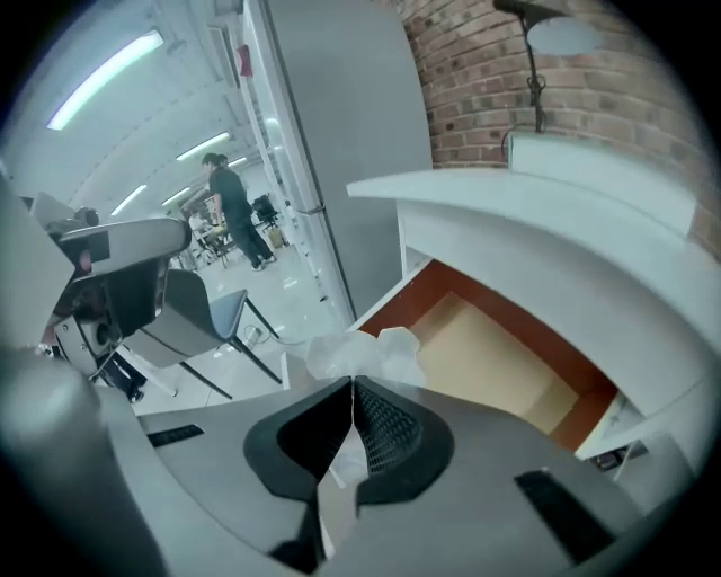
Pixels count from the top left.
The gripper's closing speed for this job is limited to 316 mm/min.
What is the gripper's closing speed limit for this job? 316 mm/min
Can you tell me whether the point at (273, 316) or the drawer at (495, 361) is closer to the camera? Format: JSON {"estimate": "drawer at (495, 361)"}
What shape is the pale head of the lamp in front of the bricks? The lamp head looks like a flat oval disc.
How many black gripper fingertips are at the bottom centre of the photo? Two fingertips
In this photo, does the point at (340, 153) lie less than 100 cm from the point the shot was taken from? Format: JSON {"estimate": true}
Next, the distance between the point at (463, 360) and the drawer at (495, 361). Measure in centimetres. Format: JSON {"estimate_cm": 4.9}
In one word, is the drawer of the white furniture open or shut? Open
Am I right that the point at (379, 165) is closer to the camera than the point at (496, 229), or not? Format: JSON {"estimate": false}
